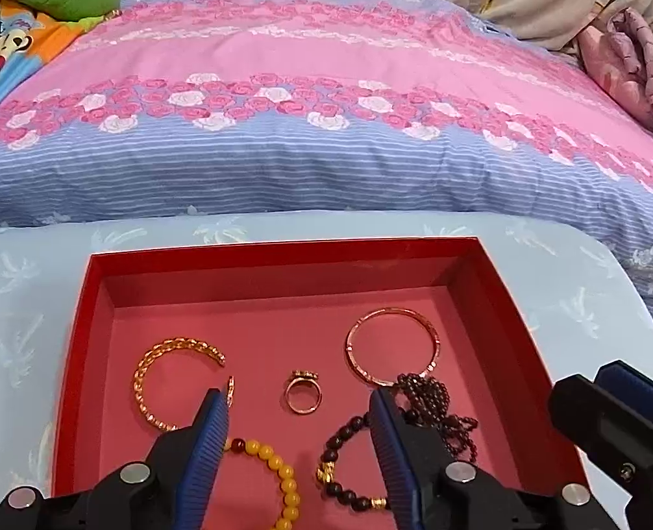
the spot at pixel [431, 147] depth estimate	13.9in.
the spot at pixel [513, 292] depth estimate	11.3in.
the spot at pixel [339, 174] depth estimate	13.5in.
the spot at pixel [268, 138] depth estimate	12.8in.
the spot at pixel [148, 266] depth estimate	8.3in.
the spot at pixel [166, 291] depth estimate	9.0in.
